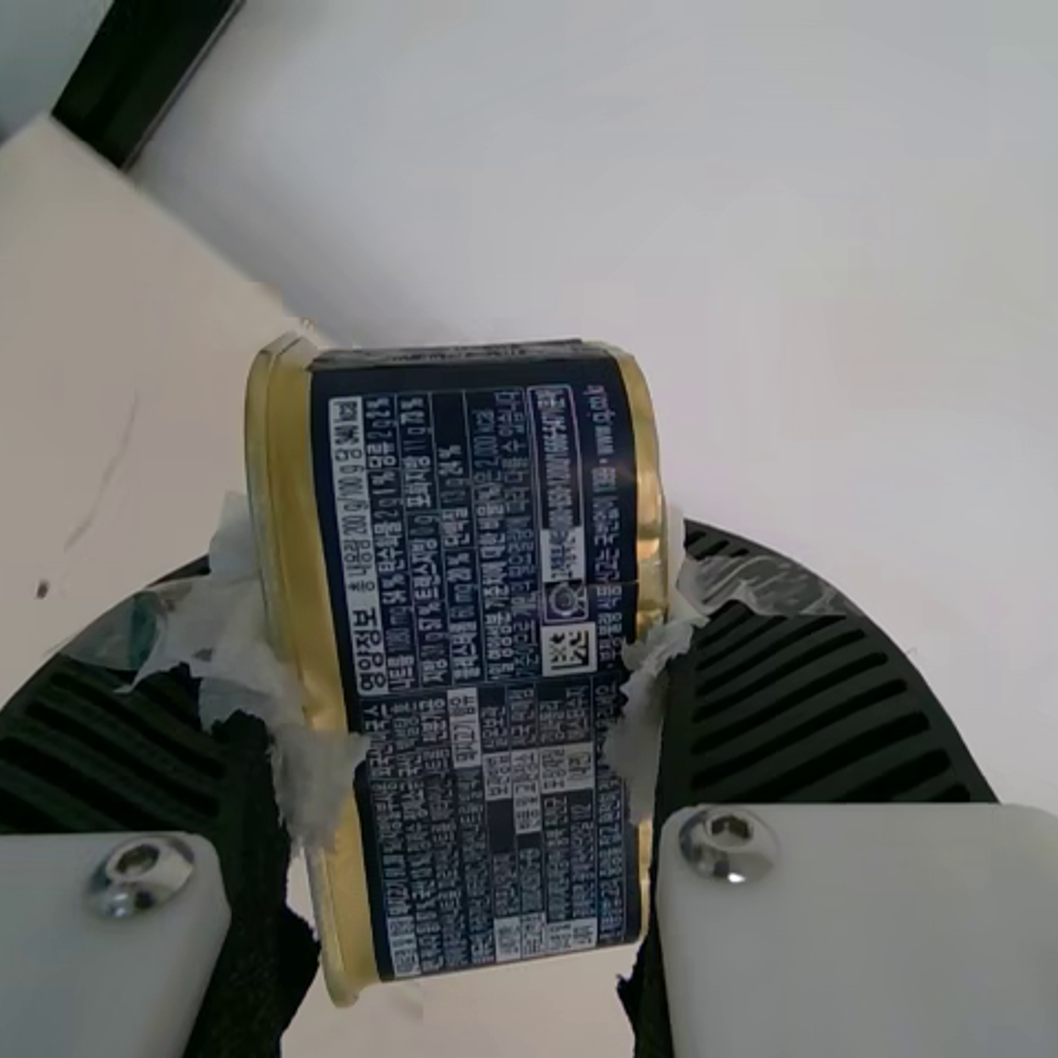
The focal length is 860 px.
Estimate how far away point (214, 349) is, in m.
0.460
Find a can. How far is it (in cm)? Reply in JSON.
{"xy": [459, 508], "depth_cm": 10.0}
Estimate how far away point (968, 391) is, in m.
0.520
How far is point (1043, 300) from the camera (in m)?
0.466
